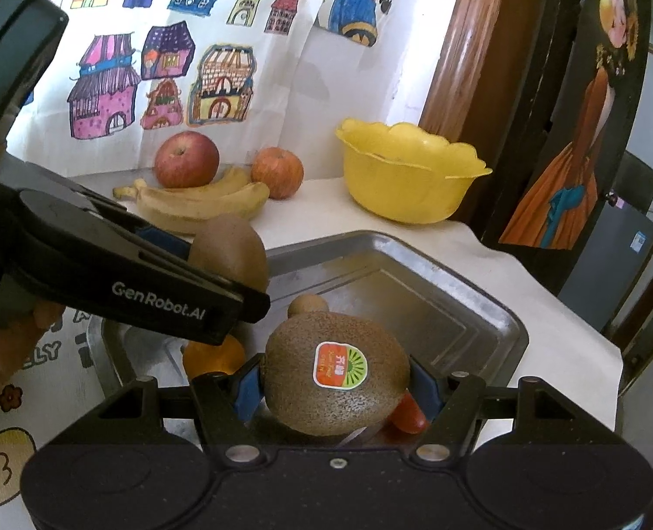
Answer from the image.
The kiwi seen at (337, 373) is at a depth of 4.2in.
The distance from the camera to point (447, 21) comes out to 16.0in.
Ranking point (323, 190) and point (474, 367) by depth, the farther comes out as point (323, 190).
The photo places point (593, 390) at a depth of 8.6in.
